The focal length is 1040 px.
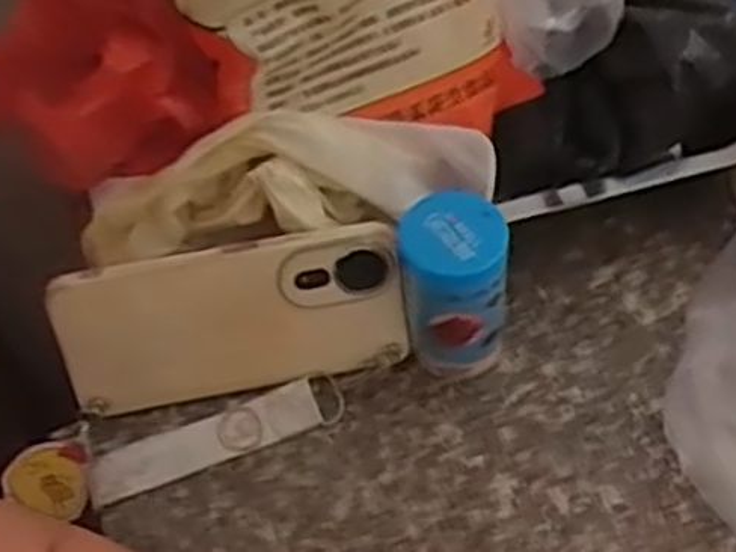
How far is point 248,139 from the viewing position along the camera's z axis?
1.592 ft

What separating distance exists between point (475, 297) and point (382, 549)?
12.1cm

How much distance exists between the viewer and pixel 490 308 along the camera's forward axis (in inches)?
18.96

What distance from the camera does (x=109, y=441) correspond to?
517 mm

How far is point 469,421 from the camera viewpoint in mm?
505

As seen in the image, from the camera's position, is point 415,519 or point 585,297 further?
point 585,297

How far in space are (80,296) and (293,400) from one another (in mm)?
114

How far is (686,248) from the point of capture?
55.4cm

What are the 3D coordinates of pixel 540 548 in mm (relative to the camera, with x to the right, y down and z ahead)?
(77, 122, 461)

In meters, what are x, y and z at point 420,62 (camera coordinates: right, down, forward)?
(0.025, -0.102, 0.495)

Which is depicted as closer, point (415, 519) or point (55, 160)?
point (415, 519)

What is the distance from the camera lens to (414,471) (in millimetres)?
491

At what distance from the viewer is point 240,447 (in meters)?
0.503

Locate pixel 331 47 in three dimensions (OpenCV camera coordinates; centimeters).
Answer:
(-1.8, -11.0, 49.9)

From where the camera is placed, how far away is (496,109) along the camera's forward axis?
530 mm

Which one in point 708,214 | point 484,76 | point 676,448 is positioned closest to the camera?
point 676,448

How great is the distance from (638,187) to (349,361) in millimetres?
173

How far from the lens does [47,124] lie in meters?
0.506

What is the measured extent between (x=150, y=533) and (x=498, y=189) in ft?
0.775

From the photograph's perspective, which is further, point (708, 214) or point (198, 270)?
point (708, 214)

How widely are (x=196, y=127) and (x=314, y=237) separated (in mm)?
83

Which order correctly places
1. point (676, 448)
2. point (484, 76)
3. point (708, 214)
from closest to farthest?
1. point (676, 448)
2. point (484, 76)
3. point (708, 214)

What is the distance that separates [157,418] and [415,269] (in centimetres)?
15.7
